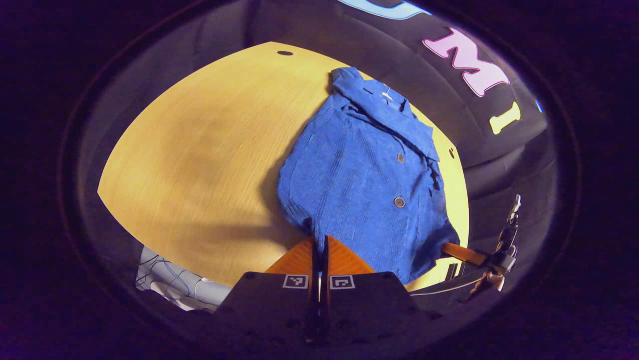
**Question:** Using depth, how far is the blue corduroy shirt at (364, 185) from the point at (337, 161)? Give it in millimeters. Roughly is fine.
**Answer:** Around 55 mm.

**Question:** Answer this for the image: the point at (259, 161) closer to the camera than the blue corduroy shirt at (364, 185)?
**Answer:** yes

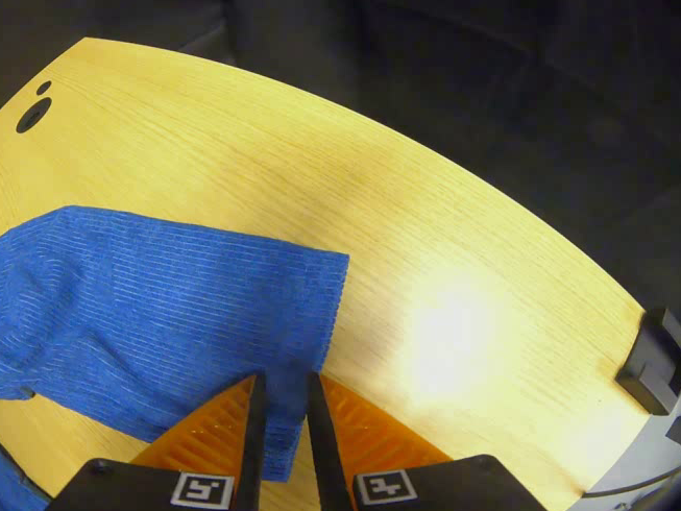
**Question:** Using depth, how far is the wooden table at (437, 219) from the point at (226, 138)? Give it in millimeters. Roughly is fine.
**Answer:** Around 132 mm.

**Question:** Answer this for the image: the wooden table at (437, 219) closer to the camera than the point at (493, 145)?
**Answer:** yes

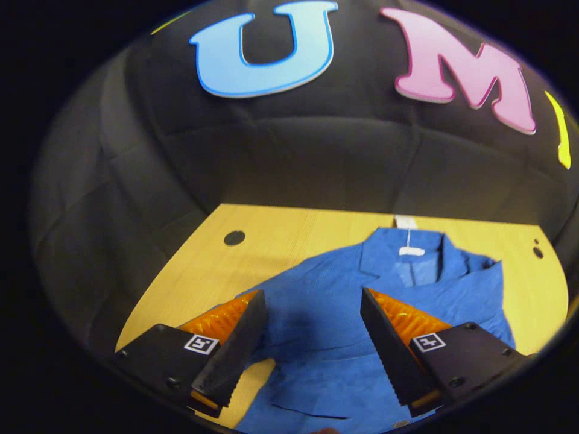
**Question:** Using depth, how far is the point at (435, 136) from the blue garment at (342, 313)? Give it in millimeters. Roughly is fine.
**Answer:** Around 399 mm.

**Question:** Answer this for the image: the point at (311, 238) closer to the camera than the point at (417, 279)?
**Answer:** no

